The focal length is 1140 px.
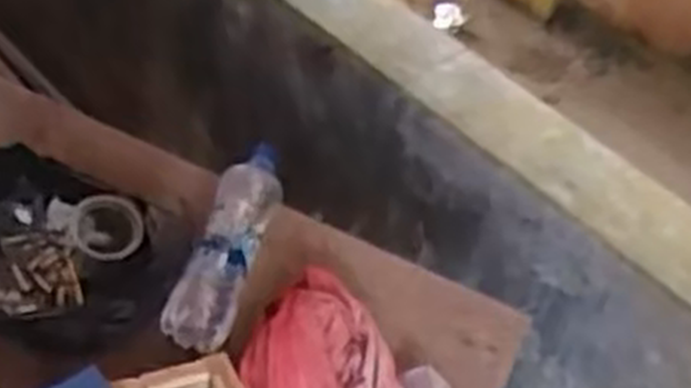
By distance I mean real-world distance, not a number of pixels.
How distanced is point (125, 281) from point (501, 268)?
0.487 m

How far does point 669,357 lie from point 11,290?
0.683 m

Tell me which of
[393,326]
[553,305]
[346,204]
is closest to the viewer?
[393,326]

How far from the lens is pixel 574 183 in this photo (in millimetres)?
1245

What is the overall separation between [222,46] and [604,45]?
1.571m

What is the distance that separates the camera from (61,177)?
3.496ft

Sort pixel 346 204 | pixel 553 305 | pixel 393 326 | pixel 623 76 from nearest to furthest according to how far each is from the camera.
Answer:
pixel 393 326
pixel 553 305
pixel 346 204
pixel 623 76

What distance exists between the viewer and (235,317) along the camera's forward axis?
43.78 inches

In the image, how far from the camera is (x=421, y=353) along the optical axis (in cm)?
113.2

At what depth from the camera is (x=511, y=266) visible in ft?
4.349

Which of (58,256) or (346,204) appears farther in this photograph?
(346,204)

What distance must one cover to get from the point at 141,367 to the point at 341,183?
540 mm

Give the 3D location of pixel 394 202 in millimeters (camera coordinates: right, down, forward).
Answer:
(62, 12, 1464)

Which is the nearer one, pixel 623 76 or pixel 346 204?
pixel 346 204

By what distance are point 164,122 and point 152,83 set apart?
66mm

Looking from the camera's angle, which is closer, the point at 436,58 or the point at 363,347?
the point at 363,347

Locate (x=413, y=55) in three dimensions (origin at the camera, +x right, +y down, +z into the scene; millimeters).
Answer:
(79, -163, 1368)

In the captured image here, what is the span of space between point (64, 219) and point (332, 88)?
44.5cm

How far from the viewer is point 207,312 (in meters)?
1.065

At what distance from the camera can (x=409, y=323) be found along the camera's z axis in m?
1.149

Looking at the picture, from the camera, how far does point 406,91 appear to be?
1331 mm

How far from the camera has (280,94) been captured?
1513 mm

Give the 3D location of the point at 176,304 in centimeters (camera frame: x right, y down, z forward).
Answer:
(-16.0, 10.4, 106.5)
